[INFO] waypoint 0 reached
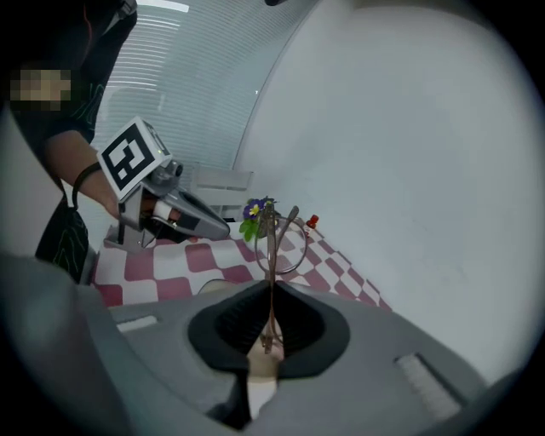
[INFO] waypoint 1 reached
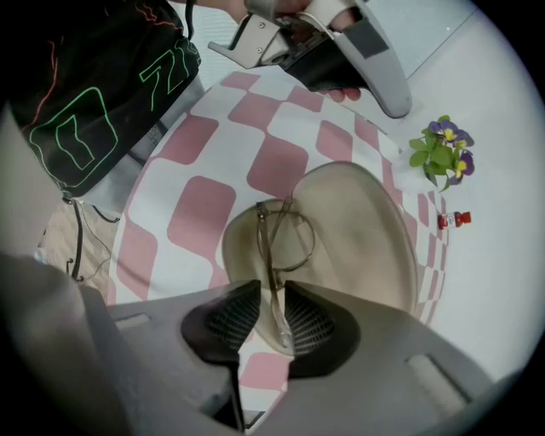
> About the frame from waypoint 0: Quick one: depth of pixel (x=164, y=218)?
5.2 inches
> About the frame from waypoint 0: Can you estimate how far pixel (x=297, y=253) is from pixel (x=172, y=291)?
14.6 inches
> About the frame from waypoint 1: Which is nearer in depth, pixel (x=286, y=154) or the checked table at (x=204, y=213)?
The checked table at (x=204, y=213)
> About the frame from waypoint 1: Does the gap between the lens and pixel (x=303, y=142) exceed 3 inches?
Yes
